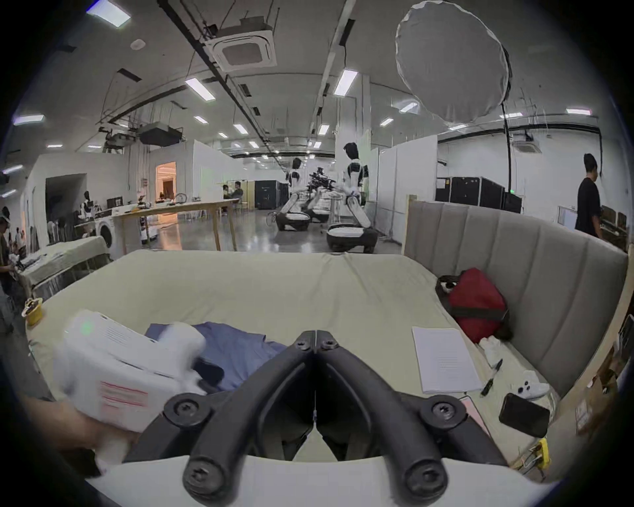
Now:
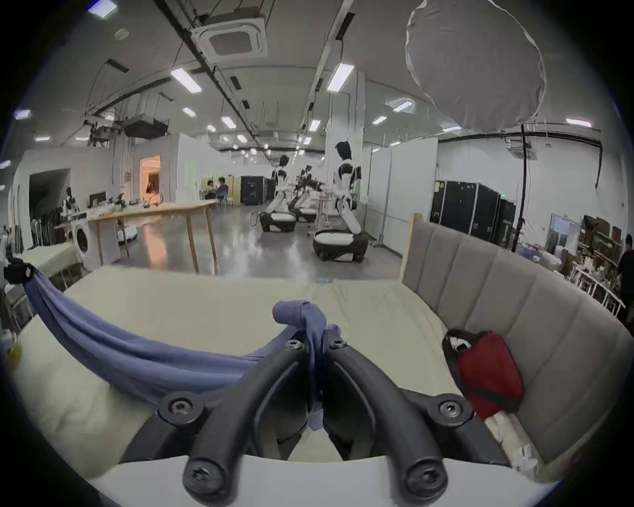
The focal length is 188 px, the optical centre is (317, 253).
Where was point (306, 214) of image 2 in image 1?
[319, 214]
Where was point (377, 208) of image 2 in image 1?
[386, 206]
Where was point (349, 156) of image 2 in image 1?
[356, 156]
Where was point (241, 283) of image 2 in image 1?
[267, 255]
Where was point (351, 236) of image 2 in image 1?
[361, 229]
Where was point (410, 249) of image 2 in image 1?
[408, 225]
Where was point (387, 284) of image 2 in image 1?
[392, 256]
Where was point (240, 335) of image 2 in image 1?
[270, 282]
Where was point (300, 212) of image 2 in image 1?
[313, 213]
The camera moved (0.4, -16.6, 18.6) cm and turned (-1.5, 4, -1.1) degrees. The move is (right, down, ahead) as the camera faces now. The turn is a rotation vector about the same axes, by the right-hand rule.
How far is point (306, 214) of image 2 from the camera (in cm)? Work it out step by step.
Match in image 1: (319, 214)
Lens distortion: small
With the camera's turn undone = (319, 214) rotated by (1.5, -4, 1.1) degrees = (307, 209)
Parallax in y = 209 - 214 = -5 px, too small to triangulate
Depth ≈ 460.1 cm
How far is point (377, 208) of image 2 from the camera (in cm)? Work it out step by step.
Match in image 1: (386, 206)
Lens distortion: small
With the camera's turn undone = (386, 206) rotated by (1.5, -4, 1.1) degrees = (373, 203)
Parallax in y = 203 - 208 = -5 px, too small to triangulate
Depth ≈ 329.7 cm
